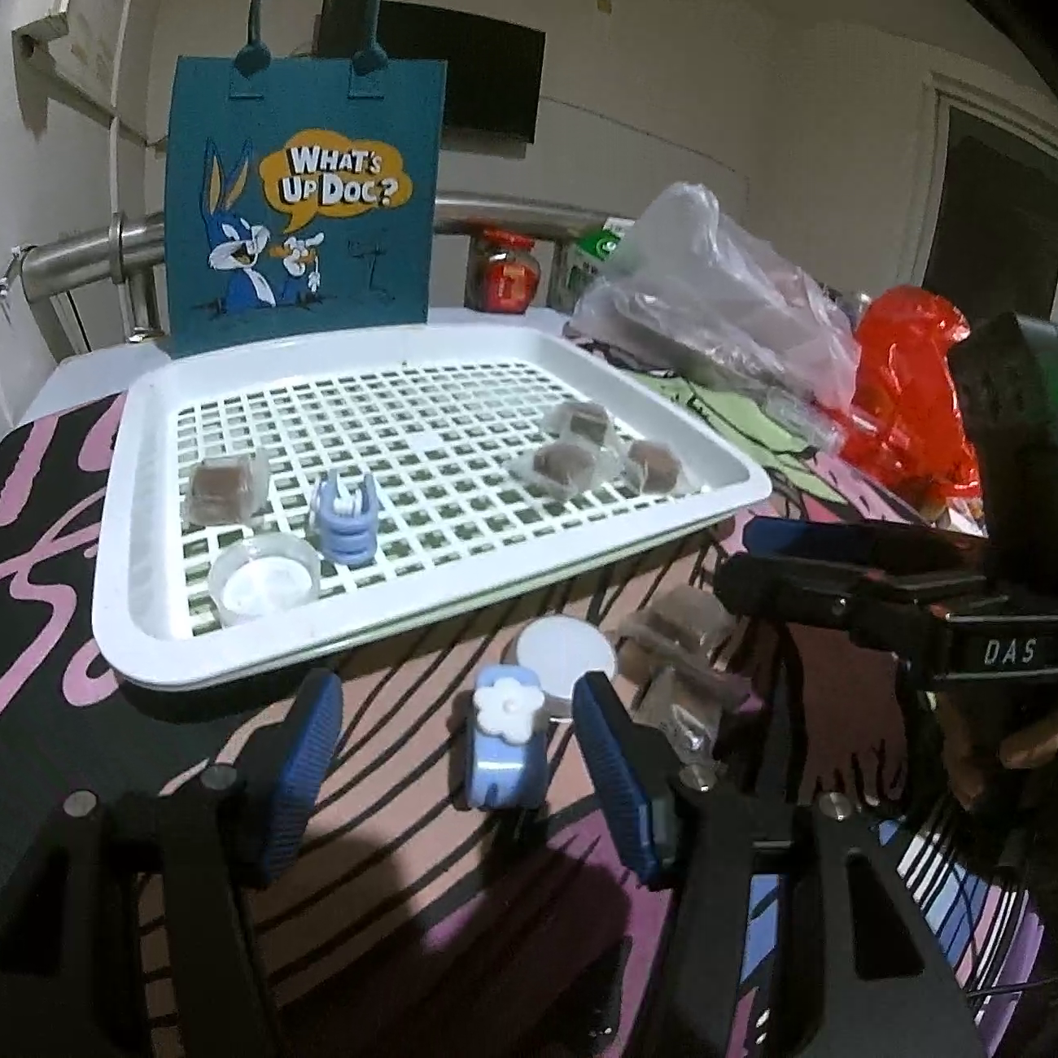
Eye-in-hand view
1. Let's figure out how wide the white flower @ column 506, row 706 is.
1.8 centimeters
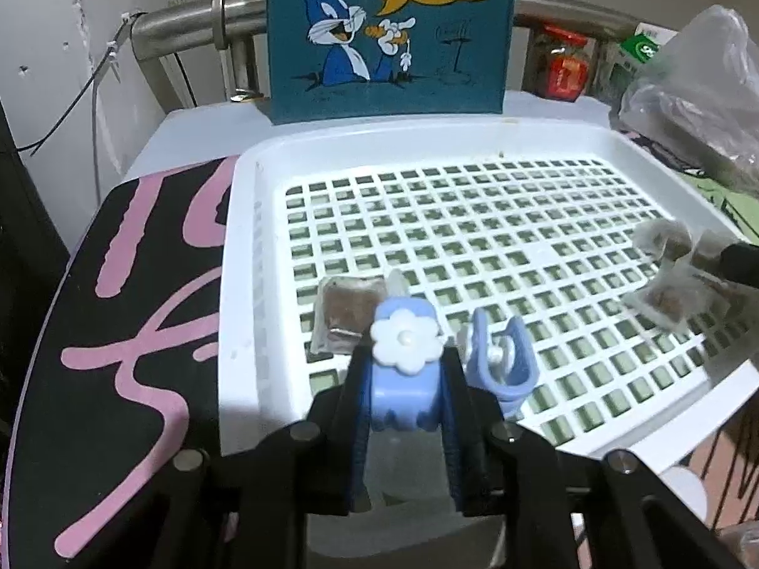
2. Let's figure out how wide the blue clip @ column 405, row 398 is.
2.0 centimeters
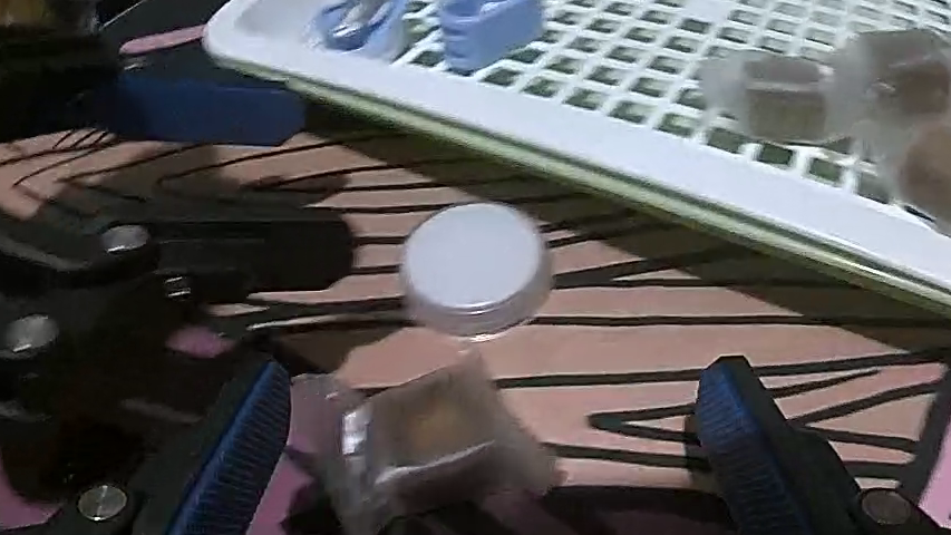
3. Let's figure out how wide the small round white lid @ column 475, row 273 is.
3.7 centimeters
